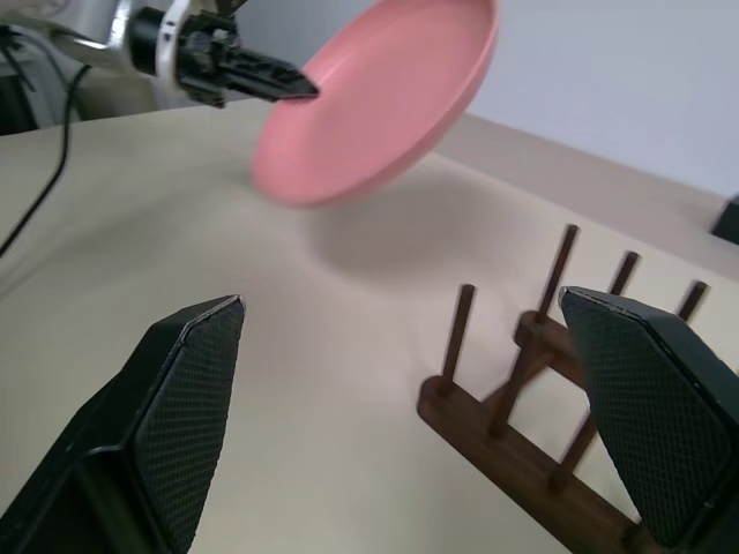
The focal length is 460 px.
The surface at (641, 334) closer than the surface at (452, 433)?
A. Yes
B. No
A. Yes
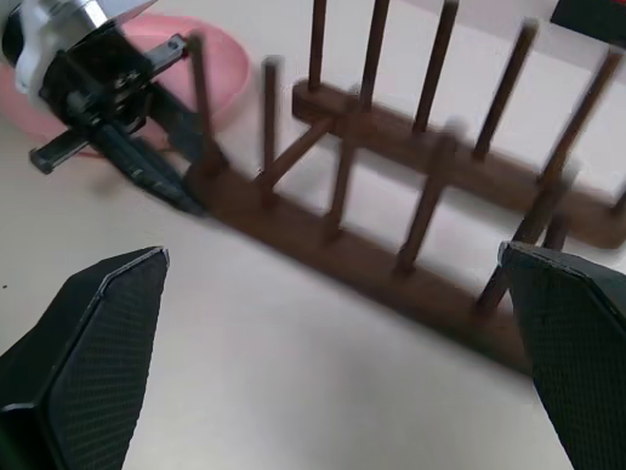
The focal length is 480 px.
The surface at (296, 414) closer than the surface at (96, 422)?
A. No
B. Yes
A. No
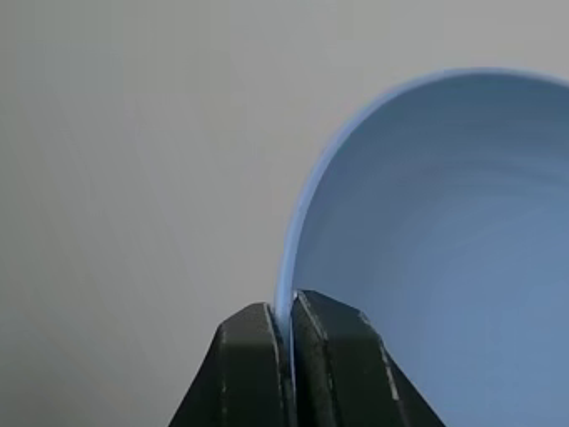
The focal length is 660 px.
The surface at (493, 212) closer than the surface at (362, 169)?
A. Yes
B. No
B. No
